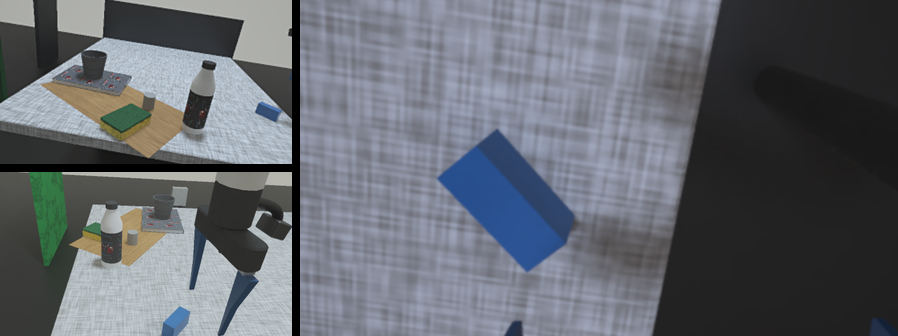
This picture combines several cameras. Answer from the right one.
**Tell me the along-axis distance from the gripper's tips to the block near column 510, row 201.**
around 89 mm

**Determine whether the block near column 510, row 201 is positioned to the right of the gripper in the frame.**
no

